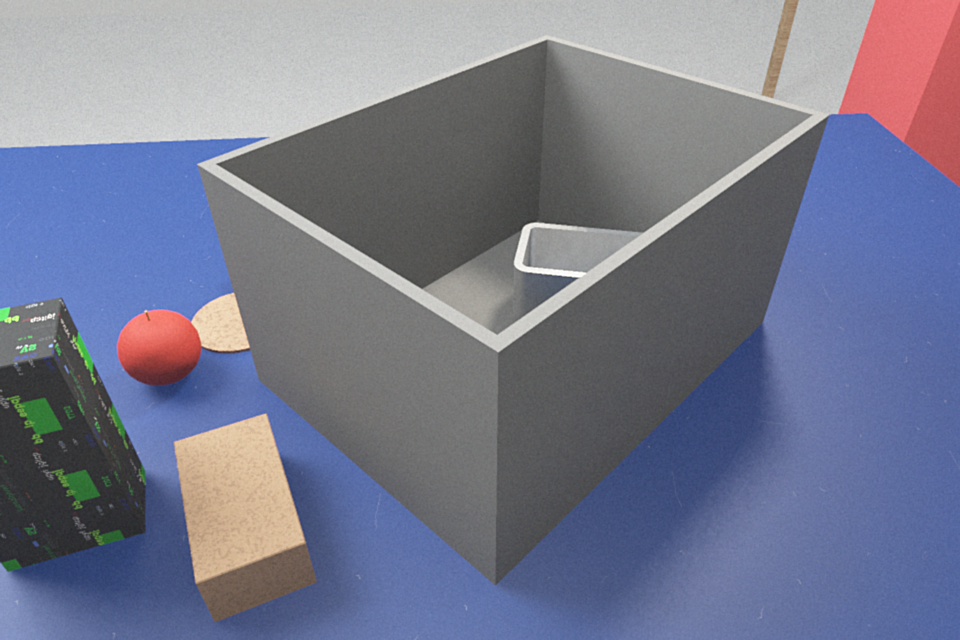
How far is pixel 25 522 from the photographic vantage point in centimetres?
48.4

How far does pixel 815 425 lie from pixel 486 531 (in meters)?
0.323

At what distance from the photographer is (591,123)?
740mm

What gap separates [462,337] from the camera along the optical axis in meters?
0.373

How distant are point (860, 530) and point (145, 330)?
601 mm

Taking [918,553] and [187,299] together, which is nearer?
[918,553]

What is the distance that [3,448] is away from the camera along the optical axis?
442 millimetres

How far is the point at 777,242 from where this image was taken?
630 mm

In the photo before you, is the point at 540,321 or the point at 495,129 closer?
the point at 540,321

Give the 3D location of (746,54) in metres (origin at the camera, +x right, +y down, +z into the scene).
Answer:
(1.479, -1.473, 3.917)

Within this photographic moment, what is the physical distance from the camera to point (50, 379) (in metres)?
0.425

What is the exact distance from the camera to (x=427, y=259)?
74.4 cm

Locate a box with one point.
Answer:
(60, 444)

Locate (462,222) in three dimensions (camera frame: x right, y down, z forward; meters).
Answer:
(-0.019, -0.105, 0.760)

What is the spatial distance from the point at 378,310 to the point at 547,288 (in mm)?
268

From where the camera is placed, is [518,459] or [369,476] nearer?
[518,459]

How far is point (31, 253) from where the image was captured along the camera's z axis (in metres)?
0.824

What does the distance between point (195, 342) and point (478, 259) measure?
1.037 feet
